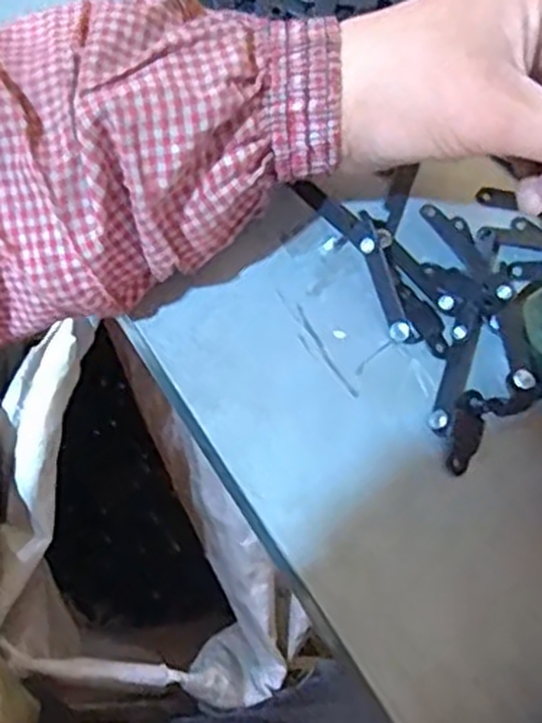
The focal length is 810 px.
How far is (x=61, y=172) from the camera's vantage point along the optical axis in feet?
0.850

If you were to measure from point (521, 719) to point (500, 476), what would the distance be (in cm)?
8.6

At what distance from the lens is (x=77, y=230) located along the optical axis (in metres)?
0.264

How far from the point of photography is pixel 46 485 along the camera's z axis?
0.588 metres

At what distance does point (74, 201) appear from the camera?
0.862 ft

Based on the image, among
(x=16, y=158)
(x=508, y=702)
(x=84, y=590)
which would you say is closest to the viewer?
(x=16, y=158)

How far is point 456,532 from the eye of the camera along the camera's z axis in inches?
12.87

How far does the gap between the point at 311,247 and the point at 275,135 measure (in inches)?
2.95

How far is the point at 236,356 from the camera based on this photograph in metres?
0.328

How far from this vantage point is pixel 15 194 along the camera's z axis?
26.8 cm

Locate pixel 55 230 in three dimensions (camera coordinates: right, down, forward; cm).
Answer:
(-7.3, -4.5, 26.8)

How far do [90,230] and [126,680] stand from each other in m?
0.406

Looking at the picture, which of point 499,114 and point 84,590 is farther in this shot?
point 84,590

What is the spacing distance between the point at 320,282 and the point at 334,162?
63mm

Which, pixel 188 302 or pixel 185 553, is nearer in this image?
pixel 188 302

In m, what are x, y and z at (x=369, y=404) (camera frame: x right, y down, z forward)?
(0.038, 0.016, 0.335)

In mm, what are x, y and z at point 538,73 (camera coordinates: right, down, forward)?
(92, -102, 296)

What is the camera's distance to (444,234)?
353 millimetres

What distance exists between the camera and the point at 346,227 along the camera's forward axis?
0.351m

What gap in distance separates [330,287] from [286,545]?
0.348ft

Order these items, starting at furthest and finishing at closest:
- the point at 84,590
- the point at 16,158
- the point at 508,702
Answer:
the point at 84,590 > the point at 508,702 > the point at 16,158

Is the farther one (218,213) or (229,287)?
(229,287)

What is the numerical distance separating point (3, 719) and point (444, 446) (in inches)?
11.03
